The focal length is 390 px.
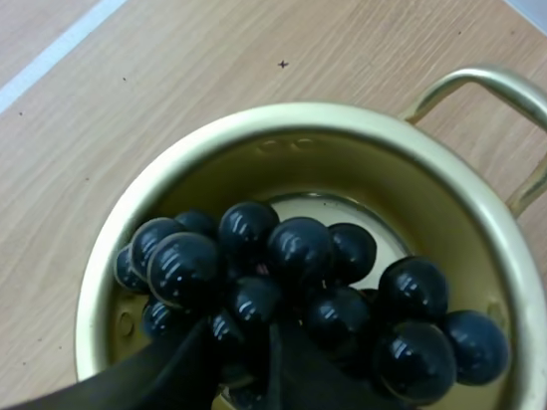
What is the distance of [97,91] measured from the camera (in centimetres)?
23.4

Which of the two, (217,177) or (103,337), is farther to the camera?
(217,177)

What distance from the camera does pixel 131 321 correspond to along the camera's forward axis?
0.15 meters

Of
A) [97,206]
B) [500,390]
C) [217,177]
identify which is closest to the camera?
[500,390]

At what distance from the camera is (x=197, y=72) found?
9.08 inches

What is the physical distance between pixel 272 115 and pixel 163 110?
0.10 m

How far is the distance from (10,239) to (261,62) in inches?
6.96

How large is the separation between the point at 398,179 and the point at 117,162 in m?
0.16

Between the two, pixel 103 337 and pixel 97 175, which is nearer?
pixel 103 337

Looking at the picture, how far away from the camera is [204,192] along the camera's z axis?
164mm

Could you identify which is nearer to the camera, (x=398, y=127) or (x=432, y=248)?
(x=398, y=127)

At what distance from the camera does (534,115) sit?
0.12m

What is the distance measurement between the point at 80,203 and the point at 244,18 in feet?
0.48

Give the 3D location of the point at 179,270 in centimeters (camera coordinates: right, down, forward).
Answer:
(-2.5, 1.7, 10.2)

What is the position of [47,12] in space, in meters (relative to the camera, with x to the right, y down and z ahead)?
(-0.140, -0.120, 0.246)

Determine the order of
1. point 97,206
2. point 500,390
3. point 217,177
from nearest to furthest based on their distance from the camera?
point 500,390
point 217,177
point 97,206

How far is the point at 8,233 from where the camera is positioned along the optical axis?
0.736ft

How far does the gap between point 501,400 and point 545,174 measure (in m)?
0.08

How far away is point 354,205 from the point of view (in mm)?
204

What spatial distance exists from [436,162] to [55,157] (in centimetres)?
20.9

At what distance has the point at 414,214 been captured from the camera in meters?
0.17

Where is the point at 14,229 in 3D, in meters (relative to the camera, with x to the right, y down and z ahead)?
(-0.148, 0.014, 0.224)

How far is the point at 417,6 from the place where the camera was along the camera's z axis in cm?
22.5
